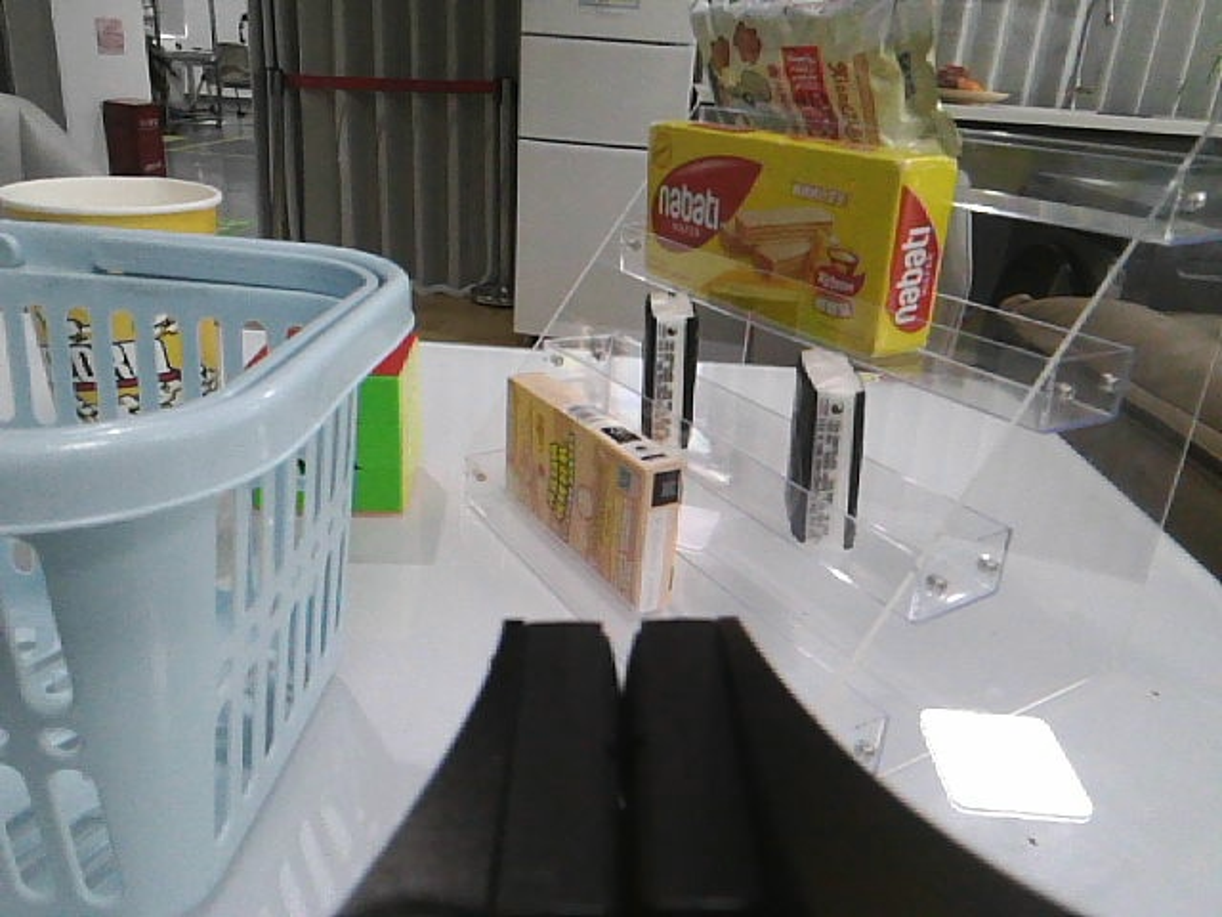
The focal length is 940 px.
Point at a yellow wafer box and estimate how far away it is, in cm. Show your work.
Position in the image: (812, 234)
Edge pixels: (781, 324), (806, 138)
Size in pixels = √((806 - 781)² + (324 - 138)²) = 188 px
Actual size ≈ 9.2 cm
Distance = focal length × actual size / size in pixels = 940 × 9.2 / 188 = 46.0 cm
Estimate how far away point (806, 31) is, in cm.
47.5
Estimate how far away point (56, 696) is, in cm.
25.2
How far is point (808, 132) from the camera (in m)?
0.51
